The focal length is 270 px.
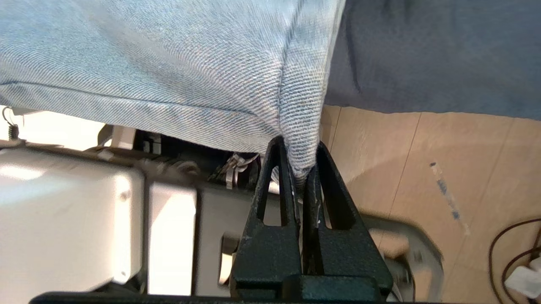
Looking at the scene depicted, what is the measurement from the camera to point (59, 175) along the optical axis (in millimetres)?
281

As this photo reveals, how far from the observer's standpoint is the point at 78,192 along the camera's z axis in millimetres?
281

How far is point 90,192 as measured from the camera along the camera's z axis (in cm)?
28.7

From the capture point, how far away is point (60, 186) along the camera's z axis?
0.900 ft

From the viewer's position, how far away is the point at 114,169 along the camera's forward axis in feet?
1.01

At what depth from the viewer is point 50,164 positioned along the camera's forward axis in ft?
0.97

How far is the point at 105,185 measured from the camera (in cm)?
29.4

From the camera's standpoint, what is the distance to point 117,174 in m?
0.30

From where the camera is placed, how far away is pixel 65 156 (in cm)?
31.9
